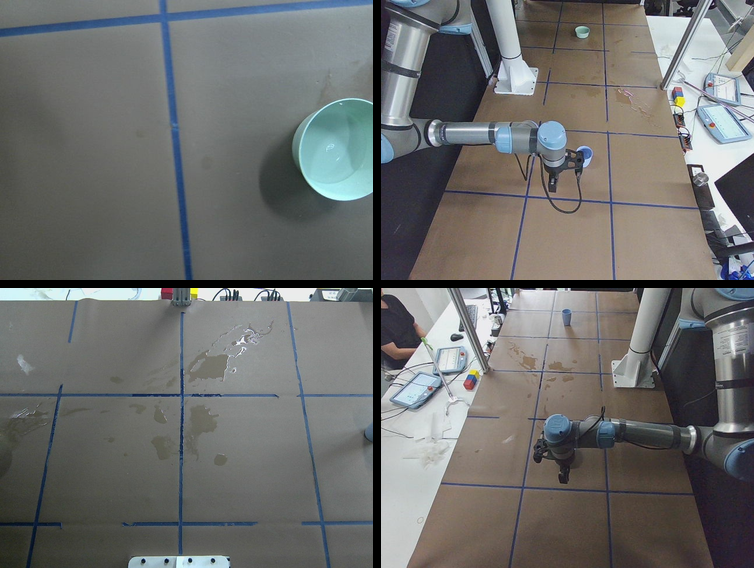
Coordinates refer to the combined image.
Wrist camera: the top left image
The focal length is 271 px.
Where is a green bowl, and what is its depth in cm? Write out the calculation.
Pixel: (335, 149)
Endpoints: (332, 102), (332, 199)
Size in pixels = 199 - 102 = 97 px
True size ≈ 12.0 cm
Distance = focal length · true size / size in pixels = 271 · 12.0 / 97 = 33.5 cm
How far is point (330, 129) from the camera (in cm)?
34.7
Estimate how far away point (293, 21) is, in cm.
33.7
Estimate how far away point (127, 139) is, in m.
0.34
